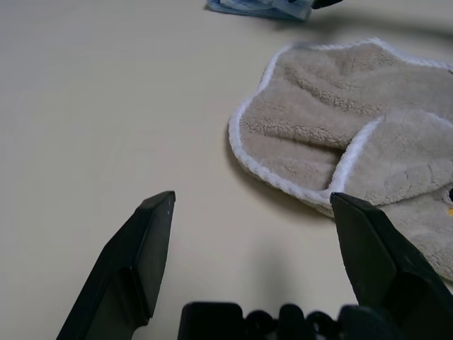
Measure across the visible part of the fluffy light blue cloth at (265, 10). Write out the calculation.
True span ≈ 15.6 cm
Edges: (214, 10), (311, 10)
Span in pixels = 311 − 214 = 97 px
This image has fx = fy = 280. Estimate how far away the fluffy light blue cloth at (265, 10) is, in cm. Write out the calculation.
Distance = focal length × true span / span in pixels = 280 × 15.6 / 97 = 45.0 cm
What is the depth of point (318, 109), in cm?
29.2
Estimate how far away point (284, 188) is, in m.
0.204
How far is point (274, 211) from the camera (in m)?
0.214
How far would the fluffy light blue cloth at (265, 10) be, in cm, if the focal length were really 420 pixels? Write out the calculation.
Distance = focal length × true span / span in pixels = 420 × 15.6 / 97 = 67.5 cm
